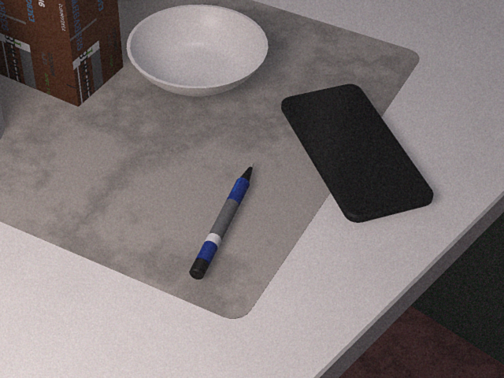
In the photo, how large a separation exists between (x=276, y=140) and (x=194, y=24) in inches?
6.14

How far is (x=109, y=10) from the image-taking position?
0.847 m

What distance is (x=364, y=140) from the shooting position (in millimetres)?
825

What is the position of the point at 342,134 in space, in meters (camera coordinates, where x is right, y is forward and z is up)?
(0.074, 0.830, 0.045)

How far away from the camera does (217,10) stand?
916 mm

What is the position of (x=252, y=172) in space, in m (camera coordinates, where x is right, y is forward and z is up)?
(0.000, 0.806, 0.013)

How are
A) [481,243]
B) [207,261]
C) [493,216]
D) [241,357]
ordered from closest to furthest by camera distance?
[241,357], [207,261], [493,216], [481,243]

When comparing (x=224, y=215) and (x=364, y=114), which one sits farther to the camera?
(x=364, y=114)

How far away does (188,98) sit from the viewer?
87.2cm

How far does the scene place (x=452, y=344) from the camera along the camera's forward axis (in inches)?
73.68

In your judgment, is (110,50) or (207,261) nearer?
(207,261)

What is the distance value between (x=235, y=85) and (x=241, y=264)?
0.180 metres

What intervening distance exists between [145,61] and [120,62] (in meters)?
0.024

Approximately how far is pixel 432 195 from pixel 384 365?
1.103 meters

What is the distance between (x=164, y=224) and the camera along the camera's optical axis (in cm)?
76.4

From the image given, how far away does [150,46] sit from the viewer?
90.0cm

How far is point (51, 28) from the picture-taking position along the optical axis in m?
0.815
